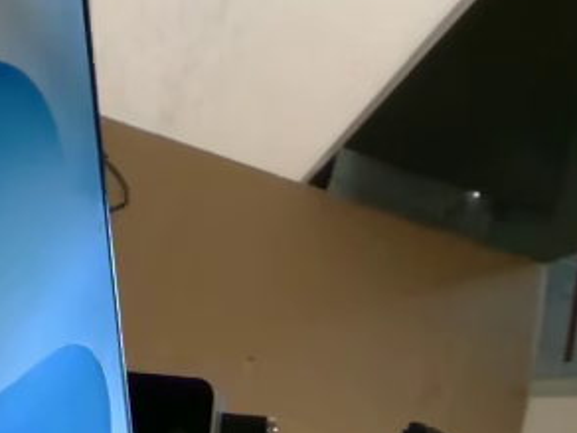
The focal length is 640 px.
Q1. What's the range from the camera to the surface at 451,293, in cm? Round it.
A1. Approximately 107 centimetres

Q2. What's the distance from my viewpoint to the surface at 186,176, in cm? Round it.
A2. Approximately 102 centimetres

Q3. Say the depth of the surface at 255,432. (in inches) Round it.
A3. Approximately 9 inches

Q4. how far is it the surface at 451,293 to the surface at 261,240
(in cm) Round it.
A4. Approximately 31 centimetres

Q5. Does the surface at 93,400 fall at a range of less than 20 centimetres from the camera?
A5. Yes

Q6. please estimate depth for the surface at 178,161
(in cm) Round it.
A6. Approximately 102 centimetres

